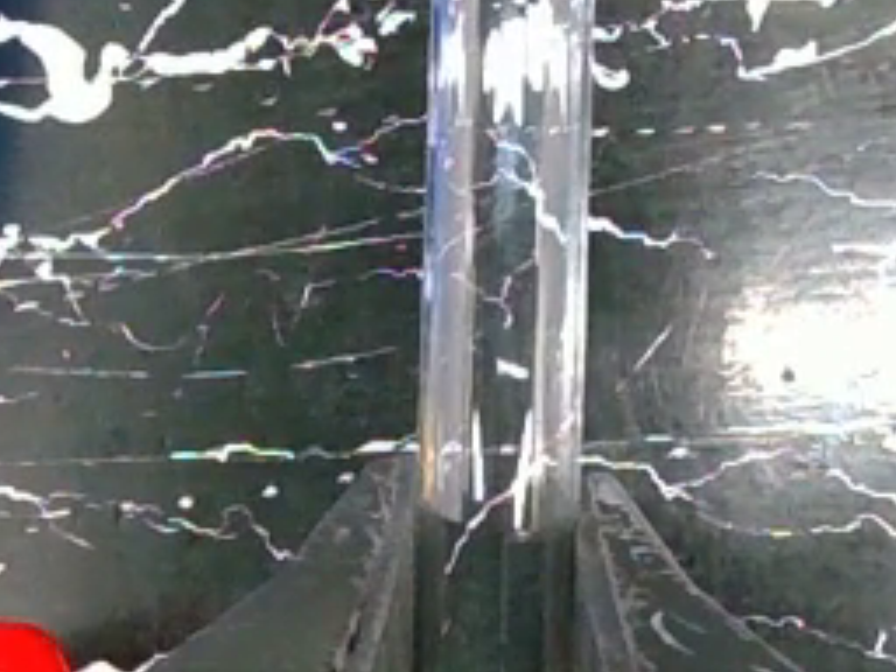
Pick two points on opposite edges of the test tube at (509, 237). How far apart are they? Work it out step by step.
Physical size ≈ 1.4 cm
Opposite edges: (429, 235), (586, 239)
Apparent size = √((586 - 429)² + (239 - 235)²) = 157 px
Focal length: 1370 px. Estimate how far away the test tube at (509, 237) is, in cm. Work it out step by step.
Depth = focal length · physical size / apparent size = 1370 · 1.4 / 157 = 12.2 cm
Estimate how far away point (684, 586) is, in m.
0.109
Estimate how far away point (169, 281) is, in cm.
26.1
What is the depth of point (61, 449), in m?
0.263
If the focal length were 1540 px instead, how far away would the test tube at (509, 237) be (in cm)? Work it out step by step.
Depth = focal length · physical size / apparent size = 1540 · 1.4 / 157 = 13.7 cm
